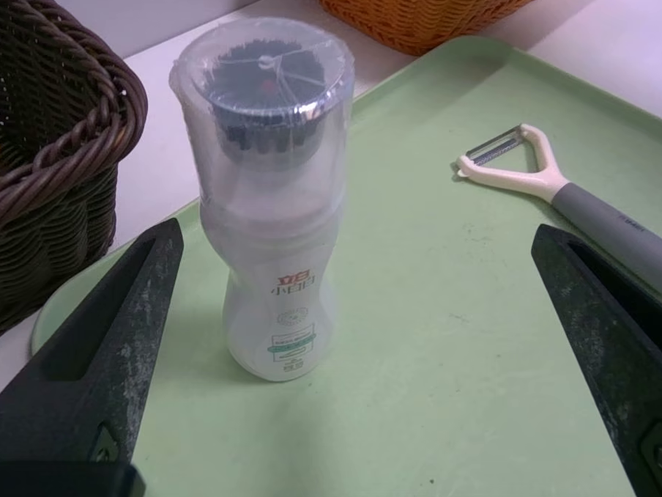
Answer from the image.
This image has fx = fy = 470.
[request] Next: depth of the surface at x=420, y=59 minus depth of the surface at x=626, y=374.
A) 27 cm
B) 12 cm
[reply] A
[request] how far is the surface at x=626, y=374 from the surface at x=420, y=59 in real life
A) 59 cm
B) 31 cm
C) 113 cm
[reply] B
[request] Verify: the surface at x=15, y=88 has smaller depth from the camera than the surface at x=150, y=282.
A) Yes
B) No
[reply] B
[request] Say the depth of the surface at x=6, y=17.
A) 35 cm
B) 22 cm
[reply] B
